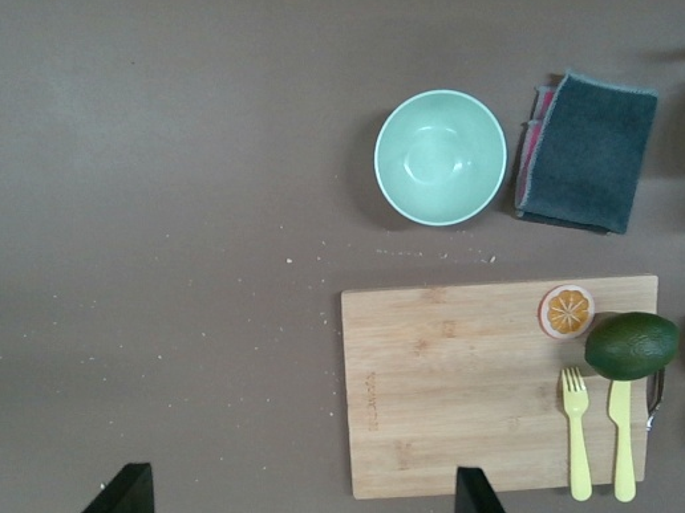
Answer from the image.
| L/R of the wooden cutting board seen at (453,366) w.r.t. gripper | Right. |
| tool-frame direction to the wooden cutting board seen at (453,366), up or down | Down. |
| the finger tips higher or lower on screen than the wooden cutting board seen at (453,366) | Lower. |
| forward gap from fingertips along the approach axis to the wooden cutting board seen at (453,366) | 14.7 in. |
